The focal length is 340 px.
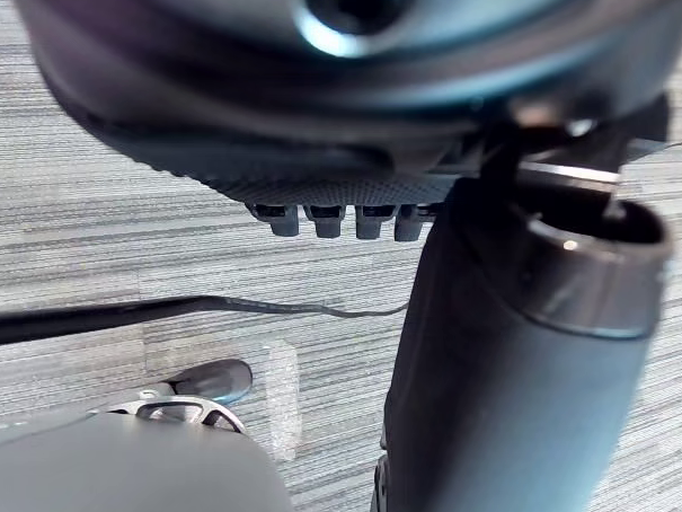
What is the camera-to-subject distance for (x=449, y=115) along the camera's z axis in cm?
4.3

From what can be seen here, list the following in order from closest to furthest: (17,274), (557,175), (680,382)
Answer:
1. (557,175)
2. (17,274)
3. (680,382)

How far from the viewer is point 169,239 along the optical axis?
0.561 meters

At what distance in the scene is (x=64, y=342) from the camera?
50.0 centimetres

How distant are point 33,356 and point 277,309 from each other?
35.1cm

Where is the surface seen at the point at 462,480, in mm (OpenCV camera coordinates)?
(18, 33, 48)

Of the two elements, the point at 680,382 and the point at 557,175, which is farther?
the point at 680,382

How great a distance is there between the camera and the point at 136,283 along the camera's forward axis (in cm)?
53.7

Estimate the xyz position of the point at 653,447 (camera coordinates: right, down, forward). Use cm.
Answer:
(71.7, 43.9, 71.8)

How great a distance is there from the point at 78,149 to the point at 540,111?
70.3cm

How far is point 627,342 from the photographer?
39 millimetres

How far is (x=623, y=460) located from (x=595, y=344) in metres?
0.991

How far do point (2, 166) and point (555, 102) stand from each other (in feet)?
2.428

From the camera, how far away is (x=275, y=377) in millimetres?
562

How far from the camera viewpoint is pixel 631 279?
0.121ft

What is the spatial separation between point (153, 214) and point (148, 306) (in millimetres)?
149

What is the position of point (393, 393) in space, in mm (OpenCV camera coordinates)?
(10, 26, 63)

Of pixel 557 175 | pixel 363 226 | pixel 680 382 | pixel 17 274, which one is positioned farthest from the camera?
pixel 680 382

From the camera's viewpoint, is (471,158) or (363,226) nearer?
(471,158)

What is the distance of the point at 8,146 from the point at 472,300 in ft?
2.449

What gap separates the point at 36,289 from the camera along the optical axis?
506 mm

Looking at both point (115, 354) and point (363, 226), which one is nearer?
point (363, 226)

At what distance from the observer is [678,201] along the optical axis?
883 millimetres
